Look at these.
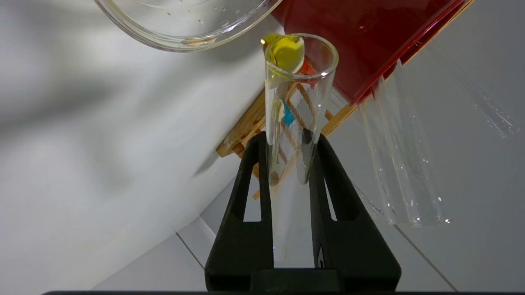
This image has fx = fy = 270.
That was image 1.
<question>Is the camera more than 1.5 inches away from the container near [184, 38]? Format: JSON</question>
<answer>{"answer": true}</answer>
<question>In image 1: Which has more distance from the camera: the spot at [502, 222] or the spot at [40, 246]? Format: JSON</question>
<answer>{"answer": "spot at [502, 222]"}</answer>
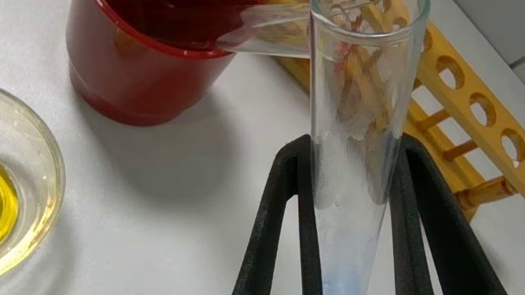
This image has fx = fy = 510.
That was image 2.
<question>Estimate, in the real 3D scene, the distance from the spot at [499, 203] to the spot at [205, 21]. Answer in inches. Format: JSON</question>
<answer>{"answer_in": 11.3}</answer>
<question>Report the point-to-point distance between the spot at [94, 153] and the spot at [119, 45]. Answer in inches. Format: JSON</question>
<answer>{"answer_in": 3.1}</answer>
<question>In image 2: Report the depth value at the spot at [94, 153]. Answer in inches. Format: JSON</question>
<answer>{"answer_in": 10.8}</answer>
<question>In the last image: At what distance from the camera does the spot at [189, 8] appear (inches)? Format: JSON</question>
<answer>{"answer_in": 10.7}</answer>
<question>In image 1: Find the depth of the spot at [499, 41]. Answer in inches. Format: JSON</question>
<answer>{"answer_in": 14.3}</answer>
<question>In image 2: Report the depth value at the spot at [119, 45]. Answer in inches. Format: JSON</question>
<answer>{"answer_in": 8.6}</answer>
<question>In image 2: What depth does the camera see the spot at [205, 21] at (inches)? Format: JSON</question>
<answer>{"answer_in": 10.0}</answer>
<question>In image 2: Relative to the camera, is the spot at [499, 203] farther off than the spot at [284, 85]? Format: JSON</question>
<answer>{"answer": true}</answer>
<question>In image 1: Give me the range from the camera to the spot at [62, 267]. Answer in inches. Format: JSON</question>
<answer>{"answer_in": 11.5}</answer>
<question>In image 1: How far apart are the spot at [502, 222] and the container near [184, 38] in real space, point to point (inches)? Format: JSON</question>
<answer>{"answer_in": 20.7}</answer>
